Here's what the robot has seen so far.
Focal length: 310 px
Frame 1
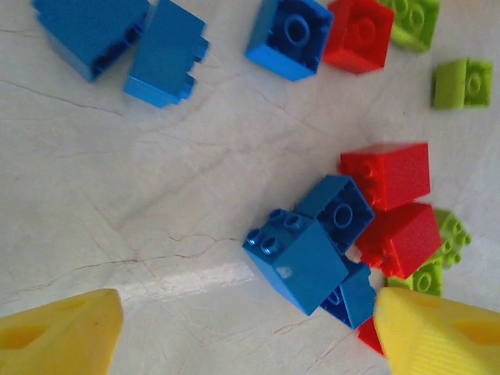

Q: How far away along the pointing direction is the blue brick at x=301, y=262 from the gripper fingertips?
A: 0.047 m
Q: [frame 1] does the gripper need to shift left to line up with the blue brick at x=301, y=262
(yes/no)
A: no
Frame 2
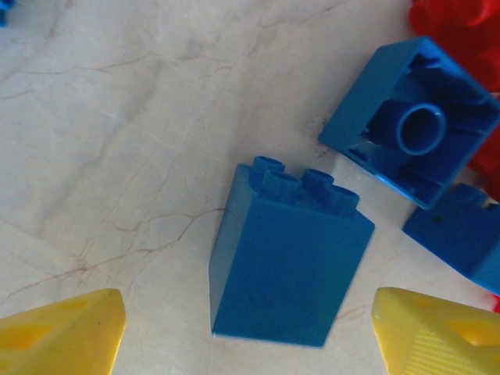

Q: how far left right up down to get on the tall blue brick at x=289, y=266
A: right: 0.010 m / up: 0.023 m
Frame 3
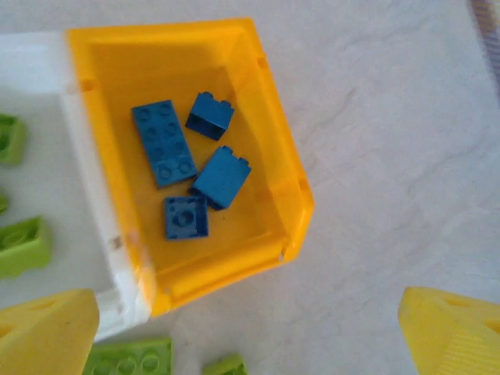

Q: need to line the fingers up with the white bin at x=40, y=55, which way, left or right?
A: left
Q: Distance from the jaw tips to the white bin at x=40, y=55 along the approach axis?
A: 0.118 m
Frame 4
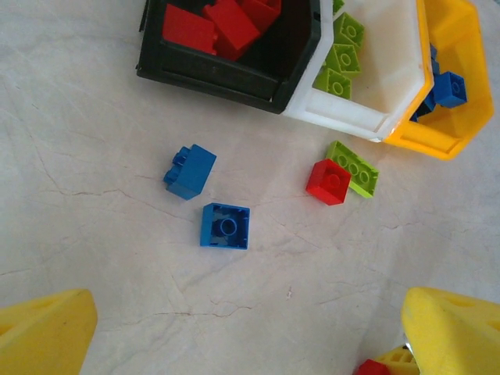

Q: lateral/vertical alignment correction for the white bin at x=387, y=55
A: right: 0.144 m / up: 0.059 m
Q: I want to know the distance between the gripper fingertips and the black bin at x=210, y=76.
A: 0.180 m
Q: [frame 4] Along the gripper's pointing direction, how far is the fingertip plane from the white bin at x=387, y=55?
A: 0.267 m
